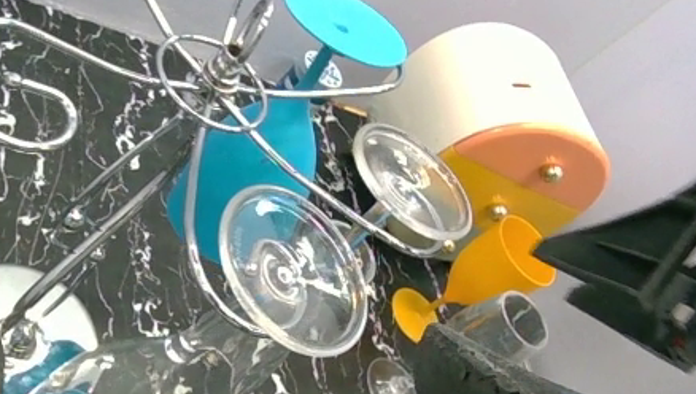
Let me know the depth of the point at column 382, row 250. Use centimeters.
88.1

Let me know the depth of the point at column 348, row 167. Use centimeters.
92.9

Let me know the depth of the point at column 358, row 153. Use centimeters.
31.6

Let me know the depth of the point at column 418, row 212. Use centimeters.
31.7

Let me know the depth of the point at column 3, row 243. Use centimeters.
53.6

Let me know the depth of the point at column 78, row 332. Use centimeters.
51.9

